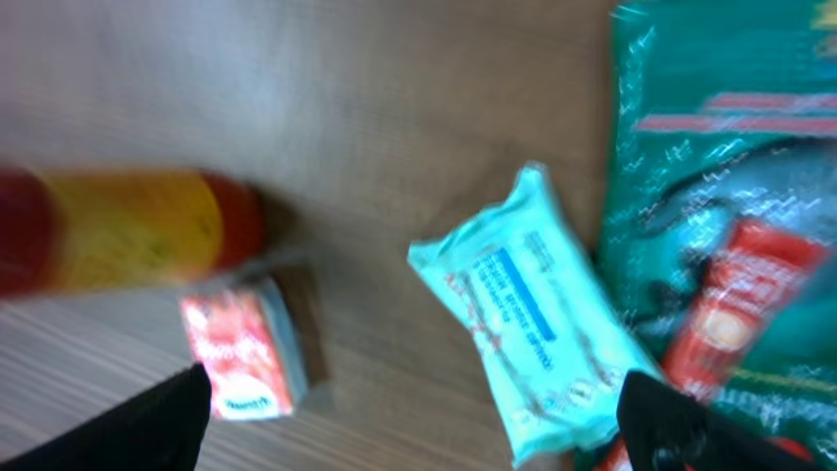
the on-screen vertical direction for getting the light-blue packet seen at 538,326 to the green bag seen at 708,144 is up
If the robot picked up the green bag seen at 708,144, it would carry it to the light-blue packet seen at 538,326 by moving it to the left in the frame.
